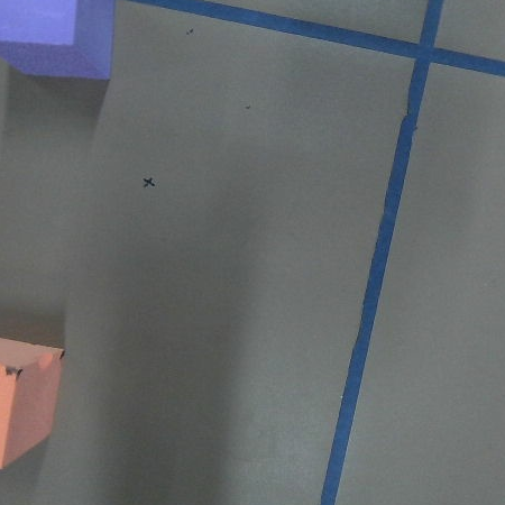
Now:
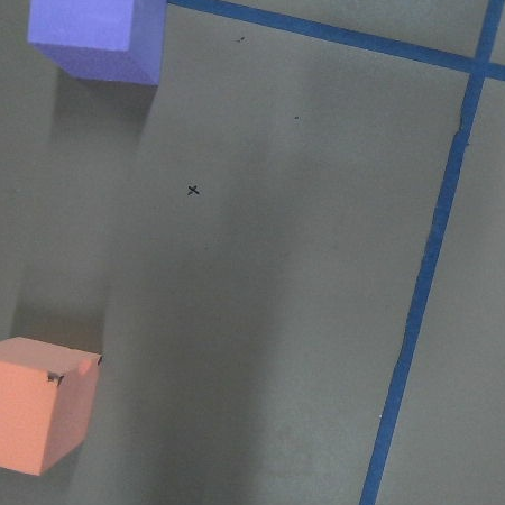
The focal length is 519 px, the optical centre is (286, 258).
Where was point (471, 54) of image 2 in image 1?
[416, 40]
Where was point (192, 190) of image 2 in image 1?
[148, 182]
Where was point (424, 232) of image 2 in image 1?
[377, 216]
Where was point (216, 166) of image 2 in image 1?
[170, 158]
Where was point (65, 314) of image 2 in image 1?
[26, 311]
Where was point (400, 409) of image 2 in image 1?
[360, 389]
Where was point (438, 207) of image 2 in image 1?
[389, 190]
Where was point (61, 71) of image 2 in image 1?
[11, 68]
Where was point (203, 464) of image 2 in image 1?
[170, 452]
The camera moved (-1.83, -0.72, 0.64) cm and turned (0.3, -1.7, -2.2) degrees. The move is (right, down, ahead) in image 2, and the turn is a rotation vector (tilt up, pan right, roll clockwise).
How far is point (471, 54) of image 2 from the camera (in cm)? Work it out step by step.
In image 1: (416, 40)
Lens distortion: small
Corrected for the turn = (416, 40) rotated by (-0.3, 1.7, 2.2) degrees = (440, 47)
Parallax in x = 440 - 471 = -31 px
Pixels from centre = 440 - 286 = 154 px
Depth = (focal length * move right - pixels from centre * move ahead) / parallax = (519 * (-1.83) - 154 * 0.64) / (-31) = (-949.77 - 98.56) / (-31) = -1048.33 / (-31) = 33.8 cm
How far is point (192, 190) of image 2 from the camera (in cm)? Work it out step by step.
In image 1: (148, 182)
Lens distortion: small
Corrected for the turn = (148, 182) rotated by (-0.3, 1.7, 2.2) degrees = (167, 180)
Parallax in x = 167 - 192 = -25 px
Pixels from centre = 167 - 286 = -119 px
Depth = (focal length * move right - pixels from centre * move ahead) / parallax = (519 * (-1.83) - (-119) * 0.64) / (-25) = (-949.77 - (-76.16)) / (-25) = -873.61 / (-25) = 34.9 cm
